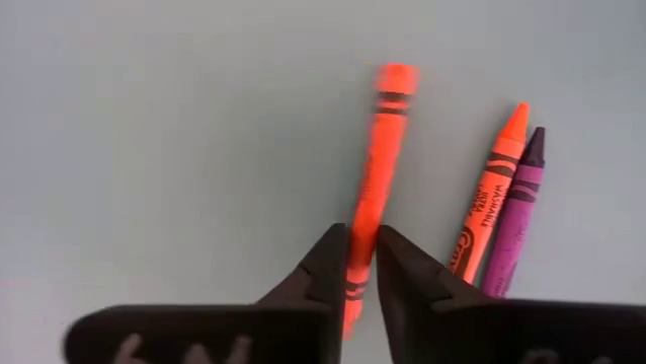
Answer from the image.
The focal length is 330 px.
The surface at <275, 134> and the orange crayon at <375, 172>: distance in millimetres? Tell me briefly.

Estimated: 33 millimetres.

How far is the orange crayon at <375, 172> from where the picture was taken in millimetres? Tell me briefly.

Roughly 103 millimetres.

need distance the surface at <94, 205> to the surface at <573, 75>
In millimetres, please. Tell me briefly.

159 millimetres or so.

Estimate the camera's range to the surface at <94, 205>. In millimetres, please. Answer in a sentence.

I'd estimate 105 millimetres.

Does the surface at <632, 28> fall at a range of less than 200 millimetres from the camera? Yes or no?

Yes

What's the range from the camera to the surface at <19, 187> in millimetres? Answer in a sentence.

I'd estimate 103 millimetres.

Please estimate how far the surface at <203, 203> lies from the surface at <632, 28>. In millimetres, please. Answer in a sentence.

They're about 148 millimetres apart.

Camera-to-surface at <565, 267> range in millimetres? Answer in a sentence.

I'd say 116 millimetres.

